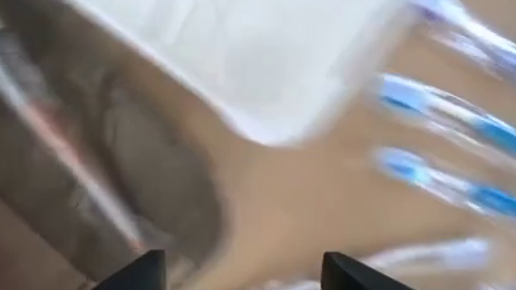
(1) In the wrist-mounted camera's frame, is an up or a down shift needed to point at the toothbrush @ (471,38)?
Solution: Up
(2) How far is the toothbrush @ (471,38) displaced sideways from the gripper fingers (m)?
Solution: Right: 0.138 m
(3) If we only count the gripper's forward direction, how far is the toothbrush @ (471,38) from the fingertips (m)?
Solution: About 0.148 m
